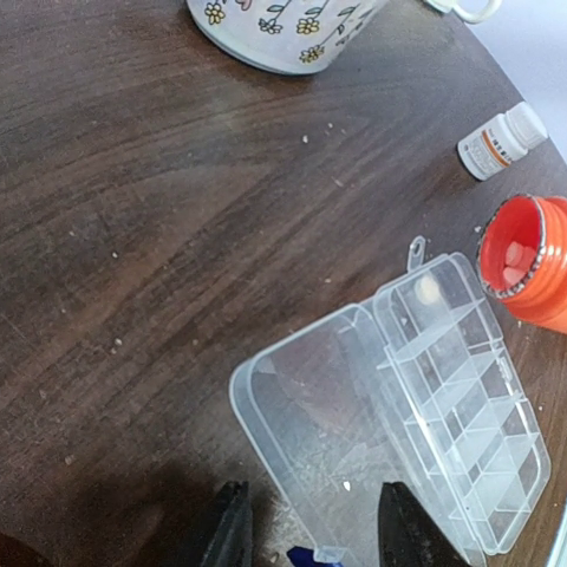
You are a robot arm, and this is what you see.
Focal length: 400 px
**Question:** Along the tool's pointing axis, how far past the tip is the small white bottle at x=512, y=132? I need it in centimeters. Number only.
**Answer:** 17.8

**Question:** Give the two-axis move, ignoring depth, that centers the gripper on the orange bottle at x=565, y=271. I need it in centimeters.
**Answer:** right by 8.8; up by 4.5

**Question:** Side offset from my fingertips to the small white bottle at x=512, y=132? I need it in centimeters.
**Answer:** right by 12.4

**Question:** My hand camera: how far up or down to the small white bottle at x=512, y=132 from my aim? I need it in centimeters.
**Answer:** up by 9.2

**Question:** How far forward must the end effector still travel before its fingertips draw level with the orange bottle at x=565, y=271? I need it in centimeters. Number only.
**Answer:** 5.1

